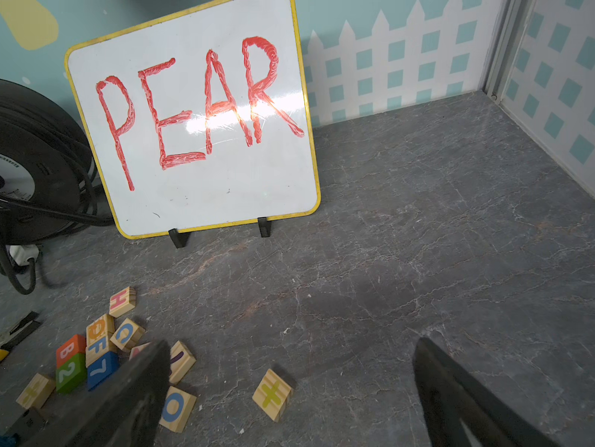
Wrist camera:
Operator: Would you say pixel (486, 78) lies more than 70 cm from where the camera is?
Robot: No
Operator: In this photo, does pixel (88, 367) lie less than 68 cm from the point the shot was taken from?
Robot: Yes
Operator: Relative to the camera, is pixel (322, 93) farther off than pixel (428, 165)?
Robot: Yes
Operator: Check whether the distance from the camera to pixel (198, 314) exceeds 20 cm.
Robot: Yes
Operator: How much distance separates the camera from pixel (378, 321) (cm)? Round it.
Robot: About 28 cm
